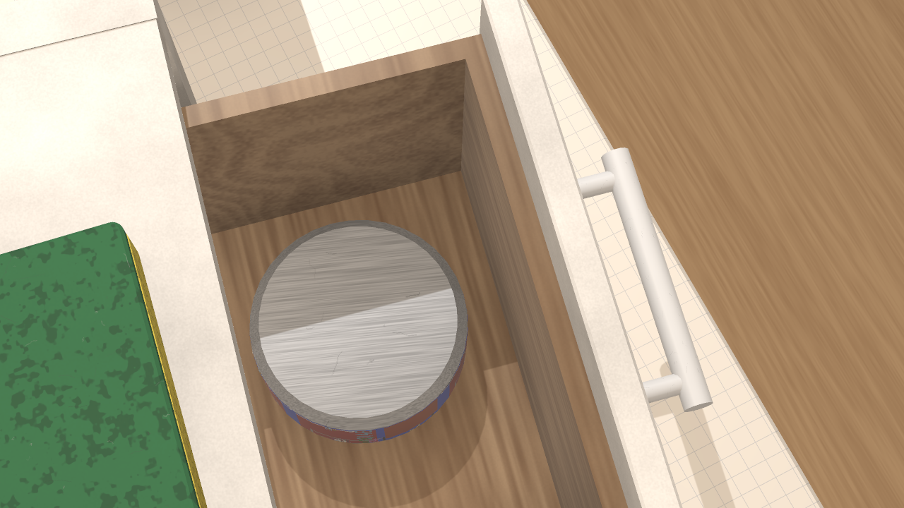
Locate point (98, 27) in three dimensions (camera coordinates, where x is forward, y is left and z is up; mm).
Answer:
(480, 114, 73)

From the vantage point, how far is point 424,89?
54.5 cm

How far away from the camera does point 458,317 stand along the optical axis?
0.579 metres

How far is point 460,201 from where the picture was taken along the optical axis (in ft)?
2.068

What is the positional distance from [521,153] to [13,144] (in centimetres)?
16.7

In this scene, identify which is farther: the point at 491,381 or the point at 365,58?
the point at 365,58

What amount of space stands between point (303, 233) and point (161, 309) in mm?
177

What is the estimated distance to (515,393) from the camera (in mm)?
605

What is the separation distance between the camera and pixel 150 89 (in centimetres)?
47.4

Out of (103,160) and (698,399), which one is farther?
(698,399)

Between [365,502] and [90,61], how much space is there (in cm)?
21.3

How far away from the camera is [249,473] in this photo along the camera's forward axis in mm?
437

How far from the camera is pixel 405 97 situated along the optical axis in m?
0.546

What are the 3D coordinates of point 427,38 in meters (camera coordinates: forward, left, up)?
(0.676, 0.011, 0.098)

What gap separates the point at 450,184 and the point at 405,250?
5.7 cm

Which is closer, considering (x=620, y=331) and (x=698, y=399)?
(x=620, y=331)

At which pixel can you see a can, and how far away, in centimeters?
(359, 331), 57.7 centimeters

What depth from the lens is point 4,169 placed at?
466 mm
